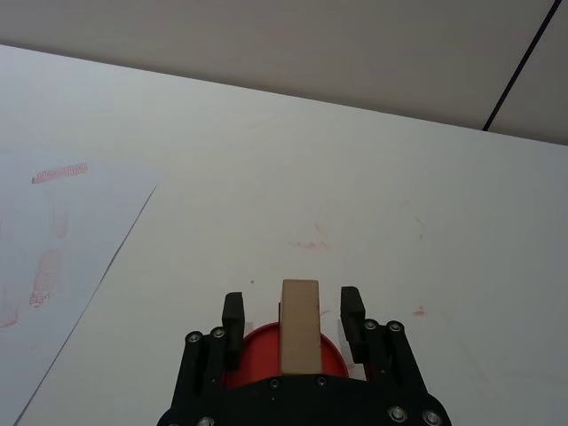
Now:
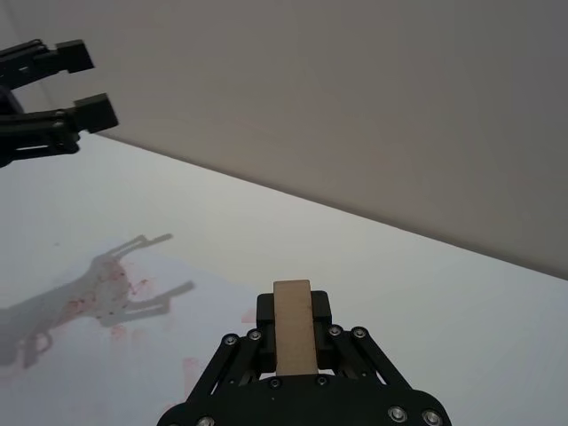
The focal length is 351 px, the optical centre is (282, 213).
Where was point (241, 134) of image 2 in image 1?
out of view
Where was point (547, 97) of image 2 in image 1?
out of view
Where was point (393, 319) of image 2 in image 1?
[206, 158]
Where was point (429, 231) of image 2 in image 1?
[247, 82]
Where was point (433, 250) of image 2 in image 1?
[250, 97]
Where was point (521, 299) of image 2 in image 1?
[324, 127]
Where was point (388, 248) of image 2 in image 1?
[205, 100]
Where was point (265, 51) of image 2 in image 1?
out of view
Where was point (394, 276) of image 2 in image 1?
[210, 123]
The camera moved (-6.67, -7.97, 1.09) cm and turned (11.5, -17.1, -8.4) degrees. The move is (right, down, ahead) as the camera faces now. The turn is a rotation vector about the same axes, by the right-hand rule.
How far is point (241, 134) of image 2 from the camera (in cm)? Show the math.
In image 1: out of view, so can't triangulate
Depth ~ 44.4 cm
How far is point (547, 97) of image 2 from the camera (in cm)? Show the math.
In image 1: out of view, so can't triangulate
Depth ~ 25.7 cm
